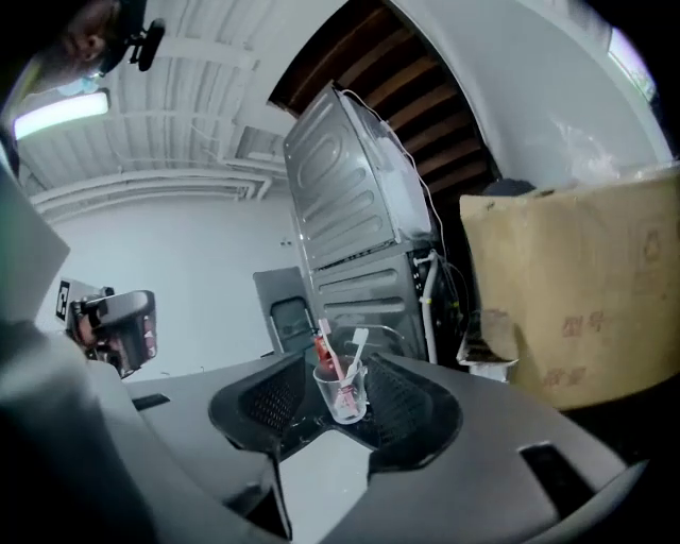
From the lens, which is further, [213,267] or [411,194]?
[213,267]

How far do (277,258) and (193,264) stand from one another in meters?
1.05

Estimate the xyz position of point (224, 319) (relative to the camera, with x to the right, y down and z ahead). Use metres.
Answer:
(-1.267, 0.538, 1.545)

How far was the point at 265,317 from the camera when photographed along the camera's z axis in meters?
1.73

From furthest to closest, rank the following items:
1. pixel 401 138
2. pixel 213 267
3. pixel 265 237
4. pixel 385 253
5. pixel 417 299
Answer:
pixel 265 237 → pixel 213 267 → pixel 401 138 → pixel 385 253 → pixel 417 299

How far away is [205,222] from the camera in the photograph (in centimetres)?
159.5

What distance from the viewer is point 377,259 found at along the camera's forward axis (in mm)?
532

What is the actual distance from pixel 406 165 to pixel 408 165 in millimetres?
53

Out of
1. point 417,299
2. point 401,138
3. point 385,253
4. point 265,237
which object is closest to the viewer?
point 417,299

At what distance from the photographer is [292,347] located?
5.954 feet

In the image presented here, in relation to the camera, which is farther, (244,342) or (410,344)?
(244,342)

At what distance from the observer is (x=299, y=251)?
2392mm

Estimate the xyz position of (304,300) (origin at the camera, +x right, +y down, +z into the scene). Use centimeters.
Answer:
(-45.0, 38.6, 209.8)

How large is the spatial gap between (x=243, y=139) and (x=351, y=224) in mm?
1908

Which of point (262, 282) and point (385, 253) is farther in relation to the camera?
point (262, 282)

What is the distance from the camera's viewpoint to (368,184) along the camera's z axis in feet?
1.66

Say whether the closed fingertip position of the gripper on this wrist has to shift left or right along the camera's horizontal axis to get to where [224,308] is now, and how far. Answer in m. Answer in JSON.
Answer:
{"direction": "left", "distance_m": 1.269}

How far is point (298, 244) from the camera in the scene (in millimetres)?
2395

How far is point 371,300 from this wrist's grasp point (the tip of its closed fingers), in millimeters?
489

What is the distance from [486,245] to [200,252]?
2240 mm

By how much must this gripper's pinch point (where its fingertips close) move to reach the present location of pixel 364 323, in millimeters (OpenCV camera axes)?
(112, 153, 504)

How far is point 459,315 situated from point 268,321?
1804 mm

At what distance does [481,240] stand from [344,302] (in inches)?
21.52

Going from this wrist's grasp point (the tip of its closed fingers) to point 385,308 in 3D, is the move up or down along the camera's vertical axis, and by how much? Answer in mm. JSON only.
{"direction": "down", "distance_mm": 77}

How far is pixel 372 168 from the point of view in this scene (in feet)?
1.61

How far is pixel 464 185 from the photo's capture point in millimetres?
1415

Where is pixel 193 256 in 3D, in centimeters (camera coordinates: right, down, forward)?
(-162.7, -16.6, 145.6)
